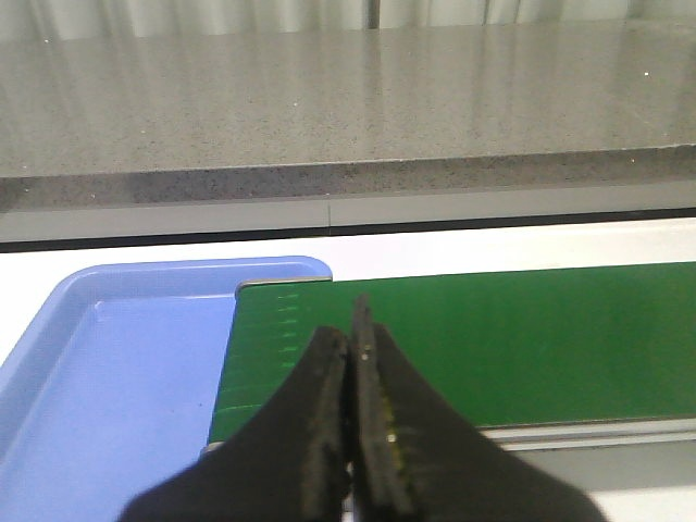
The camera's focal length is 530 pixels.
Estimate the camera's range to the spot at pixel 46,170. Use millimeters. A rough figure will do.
around 577 millimetres
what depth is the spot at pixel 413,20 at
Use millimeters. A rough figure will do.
around 1106 millimetres
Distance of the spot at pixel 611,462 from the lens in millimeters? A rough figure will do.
around 360 millimetres
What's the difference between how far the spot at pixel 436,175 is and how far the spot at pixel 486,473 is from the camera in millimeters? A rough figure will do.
around 524 millimetres
